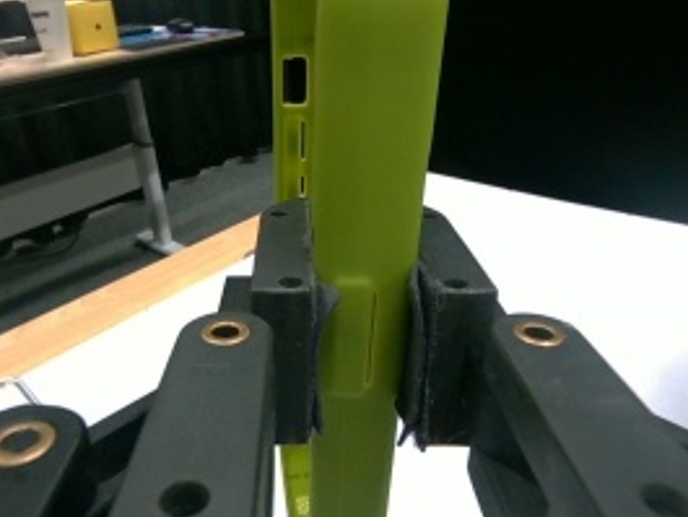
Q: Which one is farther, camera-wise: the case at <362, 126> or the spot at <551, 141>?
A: The spot at <551, 141> is farther.
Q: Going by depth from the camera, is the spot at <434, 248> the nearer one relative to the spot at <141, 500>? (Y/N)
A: N.
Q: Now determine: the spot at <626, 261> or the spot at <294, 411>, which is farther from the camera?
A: I think the spot at <626, 261>.
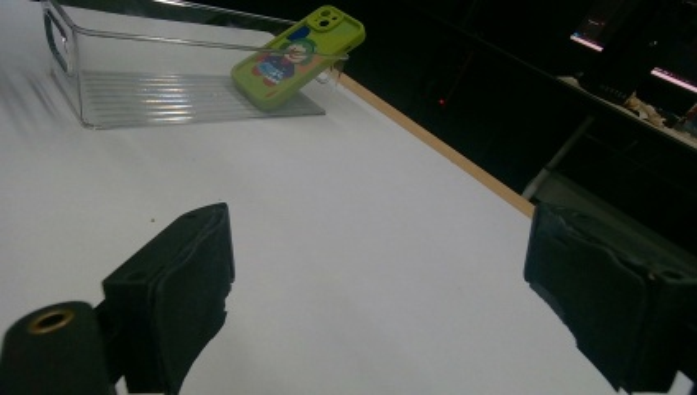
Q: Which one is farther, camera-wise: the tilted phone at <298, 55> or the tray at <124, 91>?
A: The tilted phone is farther.
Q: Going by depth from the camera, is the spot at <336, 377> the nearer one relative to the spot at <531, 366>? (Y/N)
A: Y.
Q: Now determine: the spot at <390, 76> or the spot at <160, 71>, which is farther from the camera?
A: I think the spot at <390, 76>.
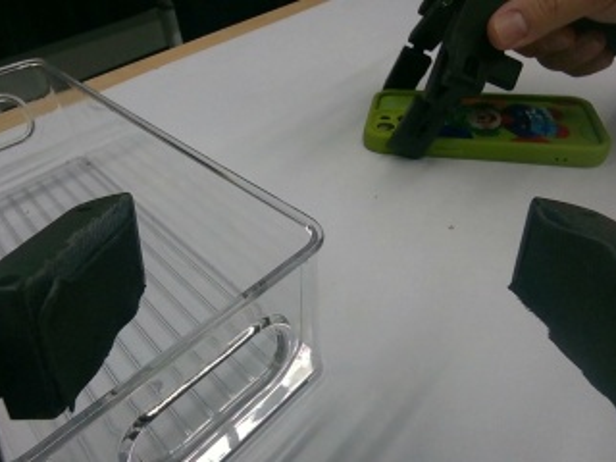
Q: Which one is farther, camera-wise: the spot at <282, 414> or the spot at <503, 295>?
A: The spot at <503, 295> is farther.
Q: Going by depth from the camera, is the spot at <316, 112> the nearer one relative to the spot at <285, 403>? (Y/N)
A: N.
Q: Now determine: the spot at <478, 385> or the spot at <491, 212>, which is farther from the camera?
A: I think the spot at <491, 212>.
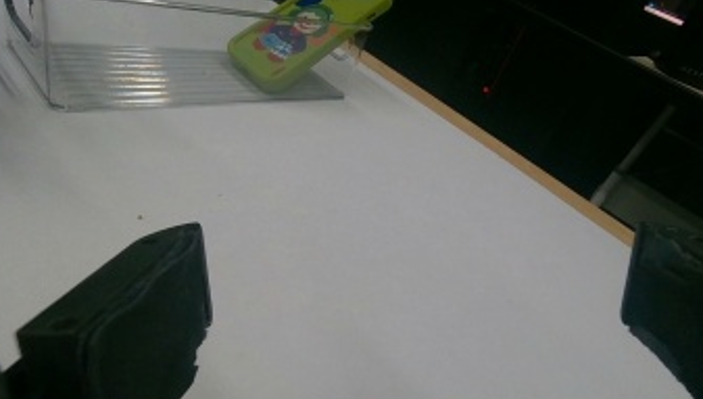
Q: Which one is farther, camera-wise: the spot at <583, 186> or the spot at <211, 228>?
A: The spot at <583, 186> is farther.
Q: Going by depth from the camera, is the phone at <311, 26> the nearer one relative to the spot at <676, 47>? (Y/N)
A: Y.
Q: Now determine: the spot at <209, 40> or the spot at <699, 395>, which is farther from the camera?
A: I think the spot at <209, 40>.
